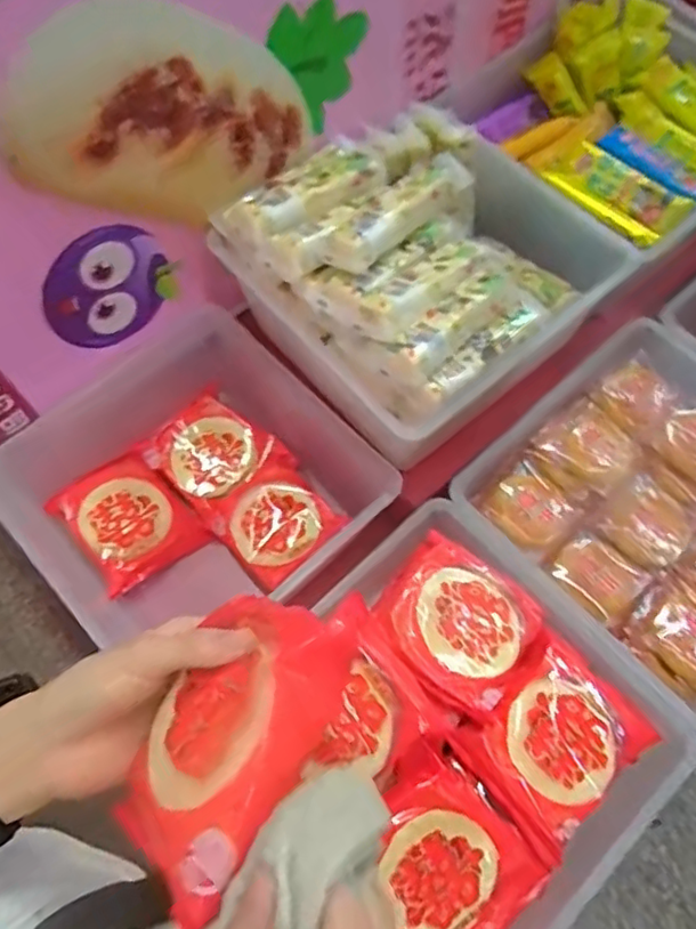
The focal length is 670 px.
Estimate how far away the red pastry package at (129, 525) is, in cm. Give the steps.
Edge pixels: (91, 472), (163, 569)
True size: about 13.3 cm
Size in pixels = sqrt((163 - 91)^2 + (569 - 472)^2) = 121 px
Distance from the camera = focal length * true size / size in pixels = 670 * 13.3 / 121 = 73.6 cm
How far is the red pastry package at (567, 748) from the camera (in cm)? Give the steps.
Edge pixels: (614, 687), (503, 810)
True size: about 13.4 cm
Size in pixels = sqrt((614 - 503)^2 + (810 - 687)^2) = 166 px
Distance from the camera = focal length * true size / size in pixels = 670 * 13.4 / 166 = 54.1 cm
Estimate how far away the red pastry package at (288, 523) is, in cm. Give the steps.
Edge pixels: (240, 565), (319, 494)
True size: about 11.5 cm
Size in pixels = sqrt((319 - 240)^2 + (565 - 494)^2) = 106 px
Distance from the camera = focal length * true size / size in pixels = 670 * 11.5 / 106 = 72.7 cm
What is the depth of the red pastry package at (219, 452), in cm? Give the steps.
Edge pixels: (141, 444), (225, 530)
True size: about 13.8 cm
Size in pixels = sqrt((225 - 141)^2 + (530 - 444)^2) = 120 px
Distance from the camera = focal length * true size / size in pixels = 670 * 13.8 / 120 = 77.0 cm
